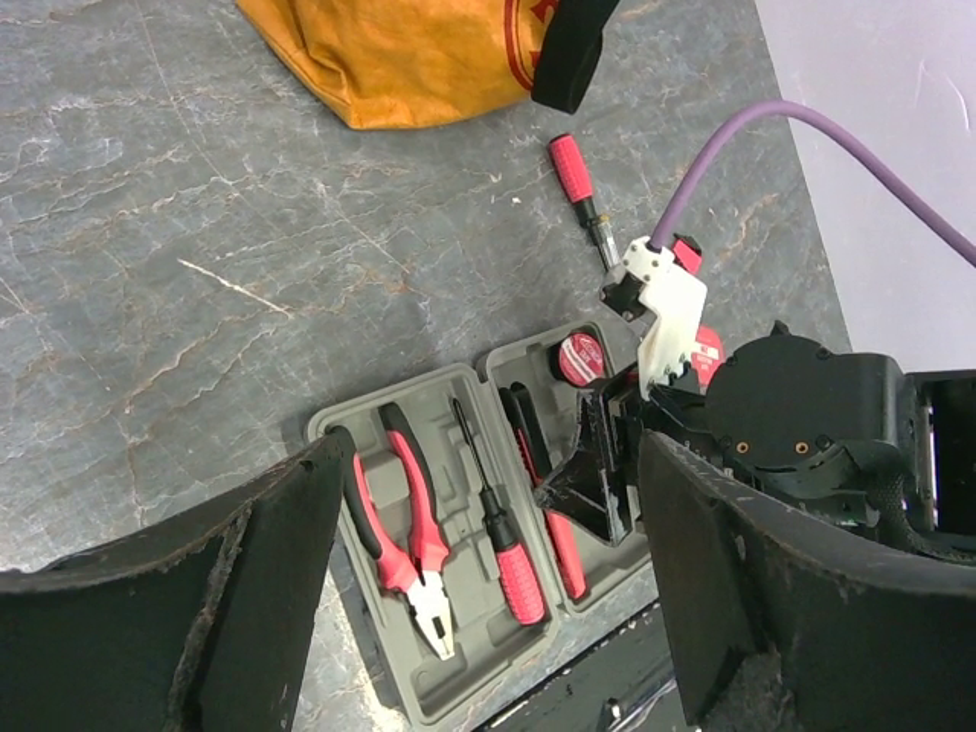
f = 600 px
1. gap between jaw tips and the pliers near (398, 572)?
About 23.5 centimeters from the pliers near (398, 572).
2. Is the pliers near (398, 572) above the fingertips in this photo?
No.
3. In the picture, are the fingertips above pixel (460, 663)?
Yes.
